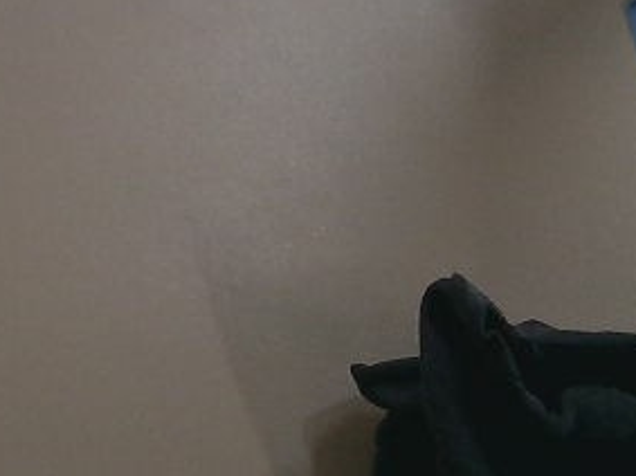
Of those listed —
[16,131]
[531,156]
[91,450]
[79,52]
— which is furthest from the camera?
[531,156]

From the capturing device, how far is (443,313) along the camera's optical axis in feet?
1.069

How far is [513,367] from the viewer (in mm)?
321

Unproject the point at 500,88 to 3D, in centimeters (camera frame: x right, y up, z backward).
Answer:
(6.9, 5.8, -42.0)

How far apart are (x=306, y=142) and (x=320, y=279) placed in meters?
0.056

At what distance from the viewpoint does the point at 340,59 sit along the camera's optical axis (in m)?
0.406

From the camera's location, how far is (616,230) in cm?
40.3

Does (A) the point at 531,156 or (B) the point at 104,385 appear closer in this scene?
(B) the point at 104,385

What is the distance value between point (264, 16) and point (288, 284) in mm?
114

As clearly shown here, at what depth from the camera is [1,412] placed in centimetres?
30.2

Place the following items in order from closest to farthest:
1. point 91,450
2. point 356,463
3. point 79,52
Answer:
point 91,450 → point 356,463 → point 79,52

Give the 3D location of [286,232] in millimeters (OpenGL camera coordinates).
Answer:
(-11, 2, -362)

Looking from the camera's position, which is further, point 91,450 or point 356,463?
point 356,463

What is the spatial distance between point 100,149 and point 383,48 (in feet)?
0.402

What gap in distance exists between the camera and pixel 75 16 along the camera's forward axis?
38.0cm

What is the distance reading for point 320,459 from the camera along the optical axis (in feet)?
1.065

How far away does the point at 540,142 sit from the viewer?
413mm

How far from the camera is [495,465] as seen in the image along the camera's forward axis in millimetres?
319

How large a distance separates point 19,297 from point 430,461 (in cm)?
13.8

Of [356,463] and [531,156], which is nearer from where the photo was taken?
[356,463]

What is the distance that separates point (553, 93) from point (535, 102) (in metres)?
0.010

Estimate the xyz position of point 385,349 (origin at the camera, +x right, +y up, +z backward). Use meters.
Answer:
(0.022, -0.037, -0.351)

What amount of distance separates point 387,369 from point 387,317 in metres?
0.027
